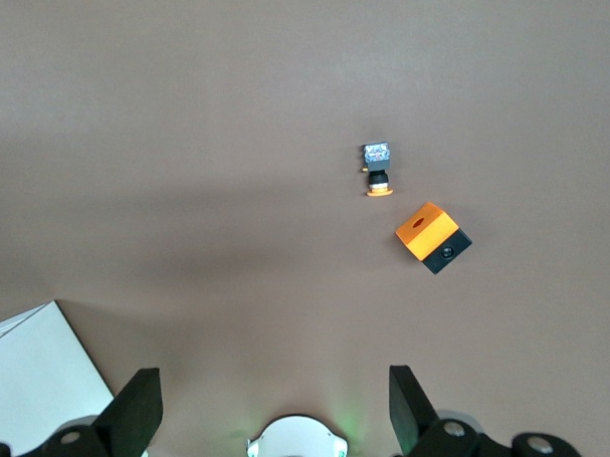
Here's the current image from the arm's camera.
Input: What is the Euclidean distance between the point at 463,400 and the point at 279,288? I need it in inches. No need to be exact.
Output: 16 in.
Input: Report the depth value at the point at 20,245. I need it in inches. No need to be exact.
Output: 25 in.
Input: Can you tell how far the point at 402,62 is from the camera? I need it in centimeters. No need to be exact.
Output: 55 cm.
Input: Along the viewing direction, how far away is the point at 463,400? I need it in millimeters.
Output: 706 mm.
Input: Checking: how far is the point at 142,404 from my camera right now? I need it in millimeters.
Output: 131 mm.
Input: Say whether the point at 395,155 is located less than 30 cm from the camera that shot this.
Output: No.
